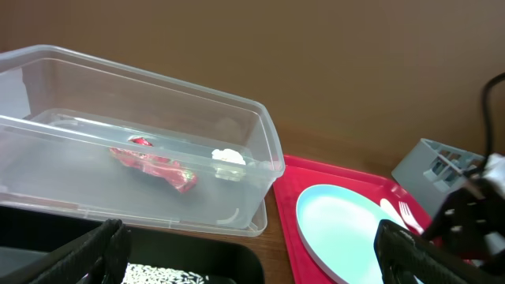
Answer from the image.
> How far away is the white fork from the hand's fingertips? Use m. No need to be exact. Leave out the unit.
0.45
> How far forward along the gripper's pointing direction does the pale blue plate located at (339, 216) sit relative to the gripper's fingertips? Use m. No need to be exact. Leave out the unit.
0.23
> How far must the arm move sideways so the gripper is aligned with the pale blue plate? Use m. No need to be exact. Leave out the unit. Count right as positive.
0.13
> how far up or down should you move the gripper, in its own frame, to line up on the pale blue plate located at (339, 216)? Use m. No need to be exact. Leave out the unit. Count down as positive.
0.20
